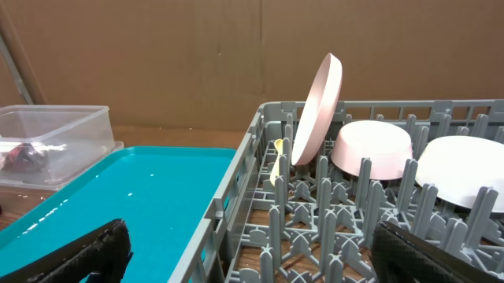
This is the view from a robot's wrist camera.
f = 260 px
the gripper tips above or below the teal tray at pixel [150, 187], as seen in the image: below
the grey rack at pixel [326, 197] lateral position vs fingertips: right by 3 inches
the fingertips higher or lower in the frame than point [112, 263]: higher
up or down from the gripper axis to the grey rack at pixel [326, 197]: down
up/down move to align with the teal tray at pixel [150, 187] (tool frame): down by 8 inches
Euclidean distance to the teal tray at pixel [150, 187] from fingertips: 16 inches
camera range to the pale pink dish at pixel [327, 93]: 13 inches
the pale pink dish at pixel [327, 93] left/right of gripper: right
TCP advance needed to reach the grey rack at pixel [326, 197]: 7 inches
